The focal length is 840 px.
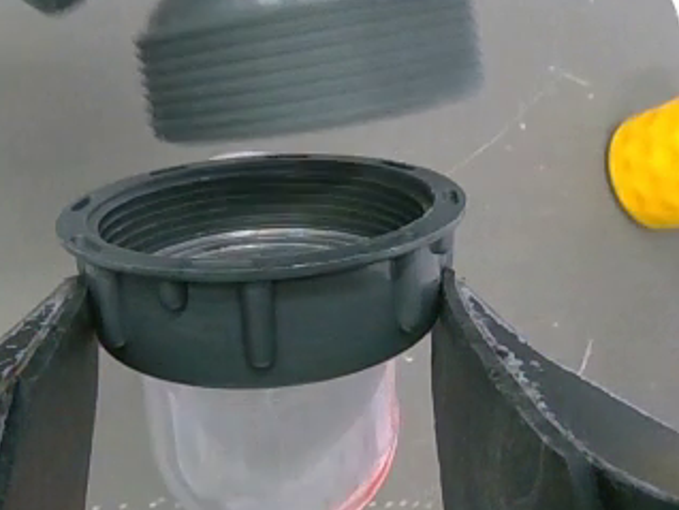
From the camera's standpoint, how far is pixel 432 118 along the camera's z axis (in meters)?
0.518

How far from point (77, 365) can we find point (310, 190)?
0.063 m

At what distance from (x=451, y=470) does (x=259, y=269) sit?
0.043 meters

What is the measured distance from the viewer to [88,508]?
0.387 metres

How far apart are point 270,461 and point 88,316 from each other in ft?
0.120

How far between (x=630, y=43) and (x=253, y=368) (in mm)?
581

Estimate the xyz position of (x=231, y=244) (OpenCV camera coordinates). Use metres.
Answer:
(-0.022, -0.002, 0.169)

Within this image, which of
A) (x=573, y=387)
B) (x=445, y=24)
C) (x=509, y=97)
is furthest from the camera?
(x=509, y=97)

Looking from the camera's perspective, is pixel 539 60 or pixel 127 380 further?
pixel 539 60

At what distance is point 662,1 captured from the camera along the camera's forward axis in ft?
2.134

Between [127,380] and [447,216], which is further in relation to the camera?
[127,380]

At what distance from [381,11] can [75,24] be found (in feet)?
1.095

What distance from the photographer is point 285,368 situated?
0.119 metres

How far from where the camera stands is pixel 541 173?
0.559m

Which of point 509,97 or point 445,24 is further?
point 509,97

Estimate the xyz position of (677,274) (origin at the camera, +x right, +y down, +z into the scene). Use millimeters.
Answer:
(241, 13, 612)

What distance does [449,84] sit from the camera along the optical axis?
0.128m

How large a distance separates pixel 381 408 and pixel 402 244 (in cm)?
3.7

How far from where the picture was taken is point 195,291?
116mm

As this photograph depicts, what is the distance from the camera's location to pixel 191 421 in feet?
0.438

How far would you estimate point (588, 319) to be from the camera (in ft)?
1.841

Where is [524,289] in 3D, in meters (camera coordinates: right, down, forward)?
(0.115, 0.020, 0.537)

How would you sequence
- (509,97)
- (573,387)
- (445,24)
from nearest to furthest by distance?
(573,387), (445,24), (509,97)
